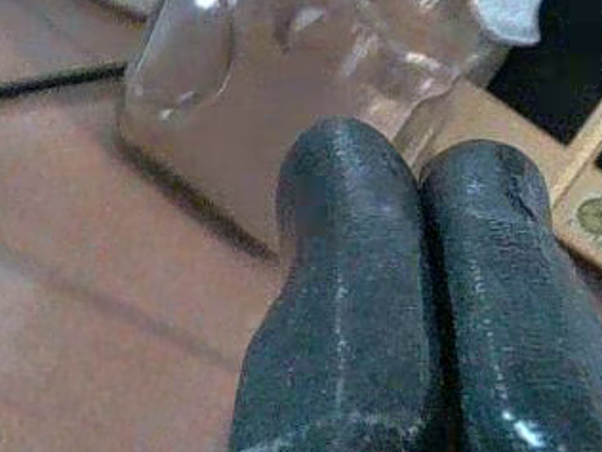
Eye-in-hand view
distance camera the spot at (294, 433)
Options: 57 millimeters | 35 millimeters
57 millimeters
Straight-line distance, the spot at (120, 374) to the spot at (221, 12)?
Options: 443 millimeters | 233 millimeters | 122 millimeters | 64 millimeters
122 millimeters
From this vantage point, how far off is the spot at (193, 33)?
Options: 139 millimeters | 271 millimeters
271 millimeters
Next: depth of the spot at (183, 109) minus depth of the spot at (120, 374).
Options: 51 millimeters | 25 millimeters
51 millimeters
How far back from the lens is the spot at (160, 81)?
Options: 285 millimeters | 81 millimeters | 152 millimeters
285 millimeters
